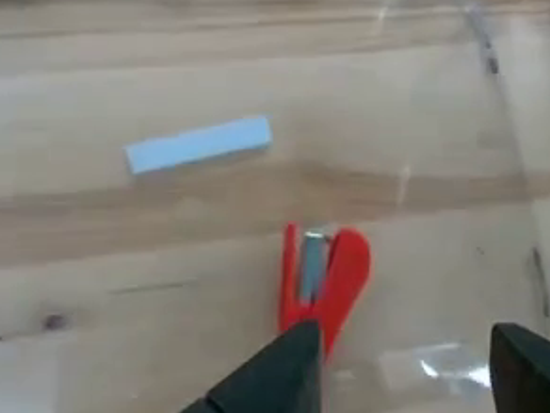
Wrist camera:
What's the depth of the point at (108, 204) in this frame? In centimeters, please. 19.5
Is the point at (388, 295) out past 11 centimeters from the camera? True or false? true
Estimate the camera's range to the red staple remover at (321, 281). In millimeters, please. 194
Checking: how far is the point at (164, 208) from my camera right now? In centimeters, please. 19.7
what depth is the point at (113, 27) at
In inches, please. 8.2
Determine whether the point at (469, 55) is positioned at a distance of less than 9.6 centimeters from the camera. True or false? false
